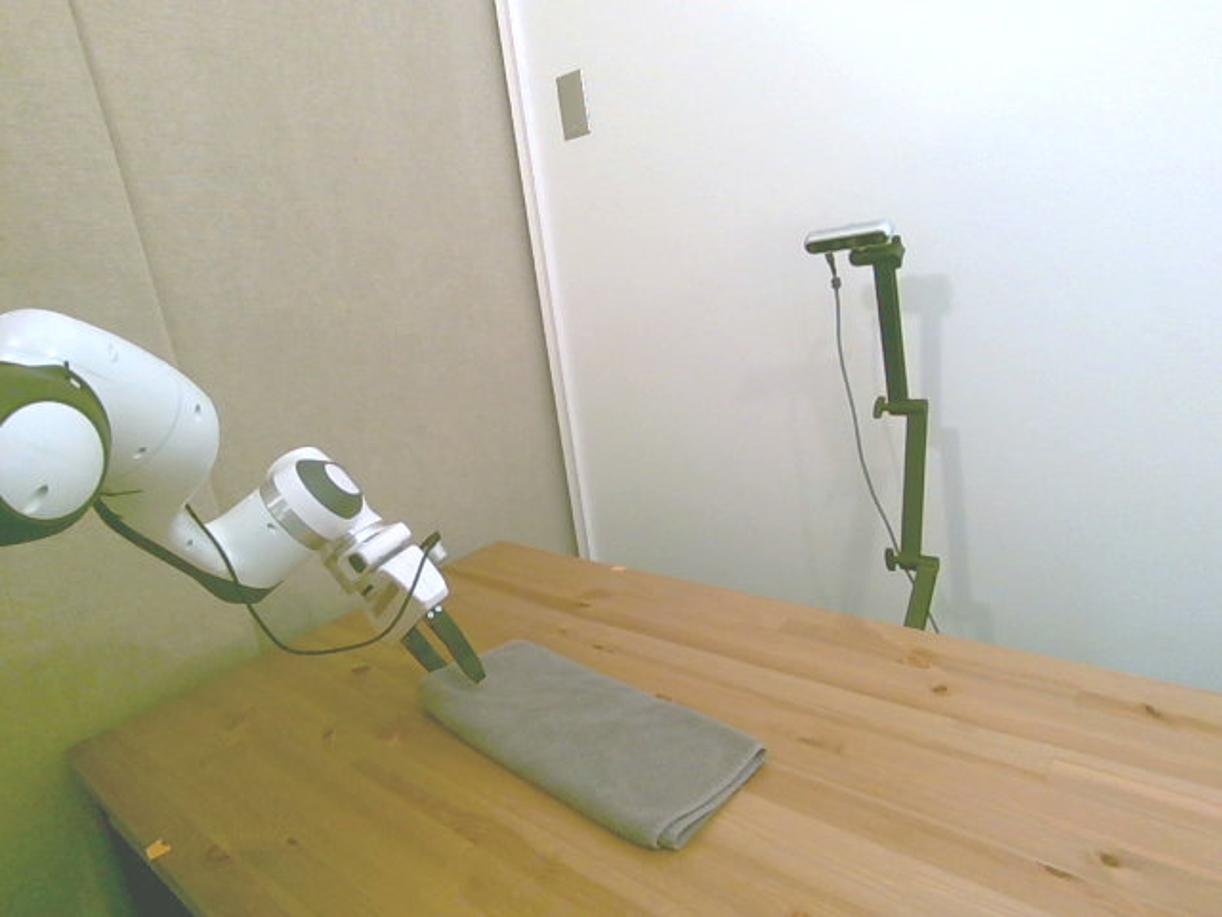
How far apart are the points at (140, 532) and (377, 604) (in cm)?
32.2
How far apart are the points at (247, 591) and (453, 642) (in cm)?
22.8
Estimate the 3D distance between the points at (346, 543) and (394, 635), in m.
0.144
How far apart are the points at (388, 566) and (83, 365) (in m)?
0.379
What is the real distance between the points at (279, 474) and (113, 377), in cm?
27.3
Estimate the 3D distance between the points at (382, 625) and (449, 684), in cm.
11.4
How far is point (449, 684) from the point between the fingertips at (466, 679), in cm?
4.2
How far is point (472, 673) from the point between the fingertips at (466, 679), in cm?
4.8
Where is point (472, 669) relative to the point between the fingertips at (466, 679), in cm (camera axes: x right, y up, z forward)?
1.4, 2.3, -4.0
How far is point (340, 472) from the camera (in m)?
0.859
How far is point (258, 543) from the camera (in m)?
0.790
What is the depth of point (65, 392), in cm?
46.1
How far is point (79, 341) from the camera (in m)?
0.533
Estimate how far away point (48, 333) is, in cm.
51.7
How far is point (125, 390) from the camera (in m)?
0.556
